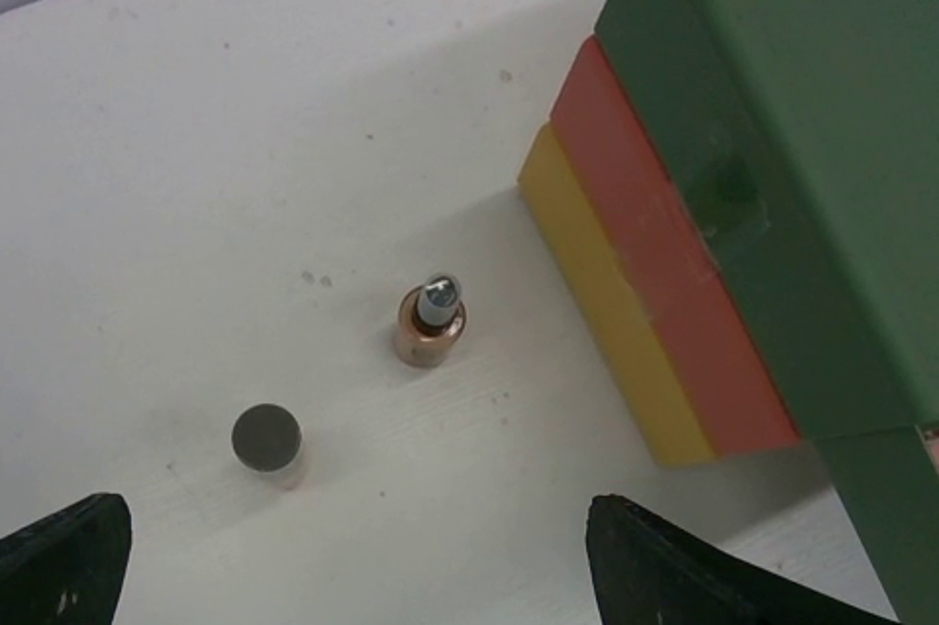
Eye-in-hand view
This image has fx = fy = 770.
### Select true or false: the small peach bottle @ (430, 320) is to the left of the dark cap @ (267, 437).
1) false 2) true
1) false

### If the dark cap @ (267, 437) stays put and the small peach bottle @ (430, 320) is nudged so they separate, which way is the small peach bottle @ (430, 320) nudged, right or left, as the camera sees it?
1) right 2) left
1) right

### If each object's y is its pixel distance from the top edge of the image, which is farther from zero, the dark cap @ (267, 437) or the small peach bottle @ (430, 320)?
1) the small peach bottle 2) the dark cap
2) the dark cap

